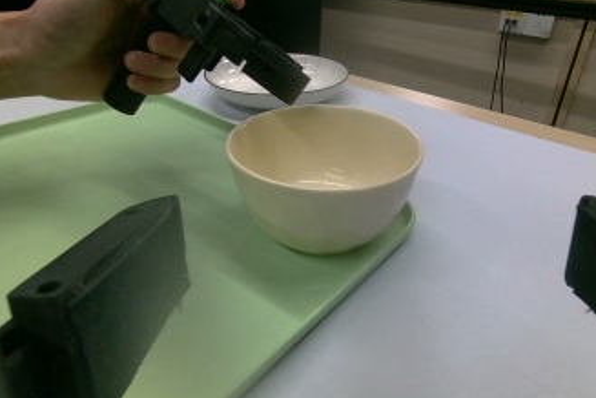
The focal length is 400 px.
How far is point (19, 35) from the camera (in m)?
0.24
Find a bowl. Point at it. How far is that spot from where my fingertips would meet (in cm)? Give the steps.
Where the fingertips would meet: pixel (371, 212), depth ≈ 11.2 cm
Bowl: pixel (325, 159), depth ≈ 30.7 cm
Forward = object depth - fingertip depth = 30.7 - 11.2 = 19.5 cm
Right of the fingertips ≈ -2.0 cm
Down from the fingertips ≈ -2.7 cm
Distance = sqrt(forward^2 + right^2 + down^2) = sqrt(19.5^2 + (-2.0)^2 + (-2.7)^2) = 19.8 cm
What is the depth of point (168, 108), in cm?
44.1
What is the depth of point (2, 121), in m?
0.41
